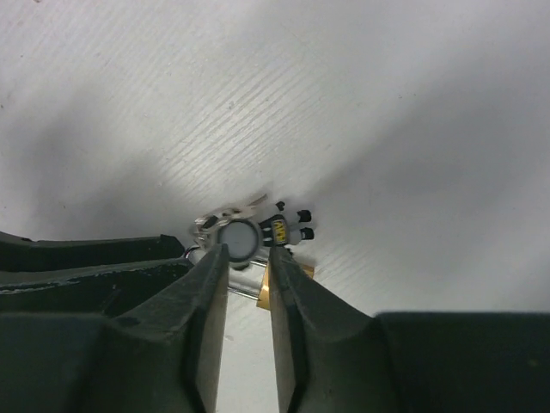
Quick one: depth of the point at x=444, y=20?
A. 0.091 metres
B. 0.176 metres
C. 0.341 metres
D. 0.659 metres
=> B. 0.176 metres
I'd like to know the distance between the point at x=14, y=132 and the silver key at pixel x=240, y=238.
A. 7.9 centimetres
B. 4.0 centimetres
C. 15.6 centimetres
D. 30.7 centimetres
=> C. 15.6 centimetres
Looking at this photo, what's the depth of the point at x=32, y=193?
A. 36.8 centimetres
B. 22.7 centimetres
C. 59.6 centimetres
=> B. 22.7 centimetres
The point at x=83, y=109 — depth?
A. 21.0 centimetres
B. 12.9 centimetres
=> A. 21.0 centimetres
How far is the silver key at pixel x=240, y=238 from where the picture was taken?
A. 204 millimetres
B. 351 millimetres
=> A. 204 millimetres
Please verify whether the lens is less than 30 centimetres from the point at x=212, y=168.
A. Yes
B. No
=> A. Yes
